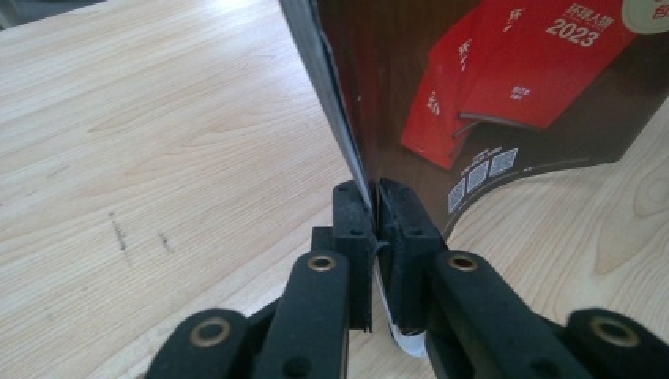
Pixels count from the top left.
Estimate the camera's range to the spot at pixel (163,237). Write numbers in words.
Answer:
Two hundred two millimetres
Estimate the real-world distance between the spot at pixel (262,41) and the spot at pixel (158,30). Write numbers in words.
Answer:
One hundred two millimetres
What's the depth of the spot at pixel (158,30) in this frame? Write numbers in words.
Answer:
Three hundred twenty-five millimetres
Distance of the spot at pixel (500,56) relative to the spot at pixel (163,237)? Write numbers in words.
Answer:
One hundred ninety-eight millimetres
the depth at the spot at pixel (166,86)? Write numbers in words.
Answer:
Two hundred seventy-nine millimetres
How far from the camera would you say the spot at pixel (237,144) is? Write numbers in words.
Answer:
Two hundred forty-five millimetres
